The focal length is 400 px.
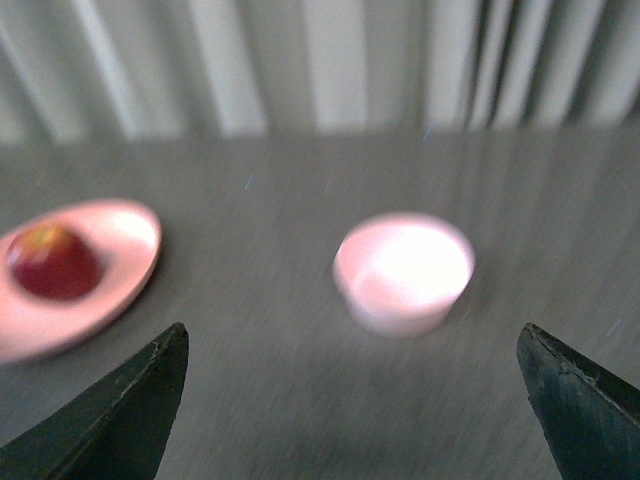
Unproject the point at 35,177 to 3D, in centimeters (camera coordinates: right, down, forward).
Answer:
(-44.5, -10.5, 61.6)

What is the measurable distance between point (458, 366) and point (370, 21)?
0.502 meters

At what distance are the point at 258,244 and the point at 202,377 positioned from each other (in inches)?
6.48

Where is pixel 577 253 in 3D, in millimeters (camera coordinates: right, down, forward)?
(257, 9, 394)

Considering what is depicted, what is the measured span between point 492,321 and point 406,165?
0.268 metres

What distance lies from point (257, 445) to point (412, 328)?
0.155 meters

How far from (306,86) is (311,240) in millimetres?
358

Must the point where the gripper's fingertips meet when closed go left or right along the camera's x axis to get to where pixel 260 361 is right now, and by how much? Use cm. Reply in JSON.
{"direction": "left", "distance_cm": 5.8}

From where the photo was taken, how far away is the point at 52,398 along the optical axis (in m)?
0.326

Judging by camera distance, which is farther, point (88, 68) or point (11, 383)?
point (88, 68)

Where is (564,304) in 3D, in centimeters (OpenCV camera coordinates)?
(21.6, 5.3, 35.0)

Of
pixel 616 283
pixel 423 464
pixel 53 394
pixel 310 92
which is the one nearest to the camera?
pixel 423 464

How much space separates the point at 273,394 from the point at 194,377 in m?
0.071

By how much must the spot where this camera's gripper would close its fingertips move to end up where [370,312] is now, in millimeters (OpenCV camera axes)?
(35, 36, 244)

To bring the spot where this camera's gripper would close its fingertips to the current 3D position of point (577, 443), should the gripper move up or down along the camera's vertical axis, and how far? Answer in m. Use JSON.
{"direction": "down", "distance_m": 0.018}

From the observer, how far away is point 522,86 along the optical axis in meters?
0.615

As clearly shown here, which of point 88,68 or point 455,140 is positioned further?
point 88,68

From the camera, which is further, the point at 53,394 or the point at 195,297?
the point at 195,297

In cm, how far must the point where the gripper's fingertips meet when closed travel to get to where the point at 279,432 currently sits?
22.5

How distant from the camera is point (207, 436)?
0.959 ft

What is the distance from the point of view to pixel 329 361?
0.330 m

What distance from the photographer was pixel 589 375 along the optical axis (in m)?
0.079

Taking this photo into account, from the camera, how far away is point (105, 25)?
61.3 centimetres

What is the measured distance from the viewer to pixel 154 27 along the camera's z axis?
0.638 m

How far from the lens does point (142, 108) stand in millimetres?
735

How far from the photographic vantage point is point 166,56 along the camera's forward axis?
674 millimetres

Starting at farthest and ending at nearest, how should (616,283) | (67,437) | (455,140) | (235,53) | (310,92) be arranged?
(310,92) → (235,53) → (455,140) → (616,283) → (67,437)
